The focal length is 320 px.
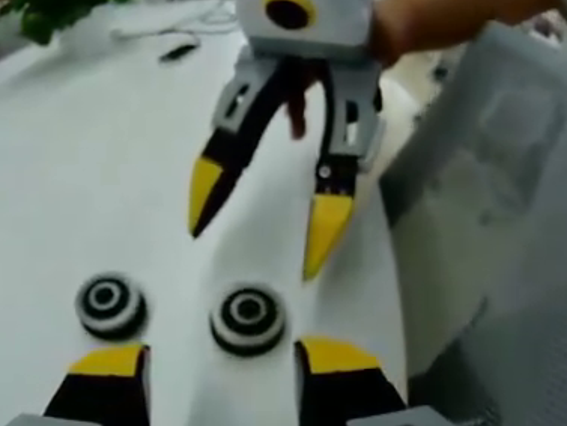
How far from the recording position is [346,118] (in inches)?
6.78

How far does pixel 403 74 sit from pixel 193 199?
3.30 metres

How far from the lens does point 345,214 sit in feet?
0.54

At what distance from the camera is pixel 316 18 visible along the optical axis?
14.2 centimetres

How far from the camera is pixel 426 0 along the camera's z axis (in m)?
0.21

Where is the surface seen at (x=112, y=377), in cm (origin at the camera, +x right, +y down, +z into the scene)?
(-4.8, 5.0, 7.6)

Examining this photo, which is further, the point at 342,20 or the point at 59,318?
the point at 59,318

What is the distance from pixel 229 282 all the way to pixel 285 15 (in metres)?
0.16

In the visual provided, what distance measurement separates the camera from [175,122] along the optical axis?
35.9cm

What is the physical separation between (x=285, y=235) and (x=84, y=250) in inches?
6.07

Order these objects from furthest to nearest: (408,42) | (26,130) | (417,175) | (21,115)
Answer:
(21,115) → (26,130) → (417,175) → (408,42)

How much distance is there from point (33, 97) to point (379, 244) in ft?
2.02

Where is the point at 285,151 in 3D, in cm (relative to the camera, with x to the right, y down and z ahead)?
(0.2, -6.3, 32.6)

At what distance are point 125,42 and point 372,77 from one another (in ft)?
2.63

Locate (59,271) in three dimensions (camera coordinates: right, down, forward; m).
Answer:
(-0.161, 0.046, 0.190)

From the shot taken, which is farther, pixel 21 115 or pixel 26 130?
pixel 21 115

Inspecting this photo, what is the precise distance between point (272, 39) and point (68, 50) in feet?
2.37

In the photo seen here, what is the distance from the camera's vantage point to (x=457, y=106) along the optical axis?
23.4 cm

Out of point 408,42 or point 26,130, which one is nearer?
point 408,42

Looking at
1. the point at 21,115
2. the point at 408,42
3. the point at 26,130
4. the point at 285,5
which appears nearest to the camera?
the point at 285,5

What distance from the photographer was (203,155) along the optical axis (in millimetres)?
189

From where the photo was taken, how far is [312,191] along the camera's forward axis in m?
0.28

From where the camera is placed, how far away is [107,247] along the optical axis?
21.4 centimetres
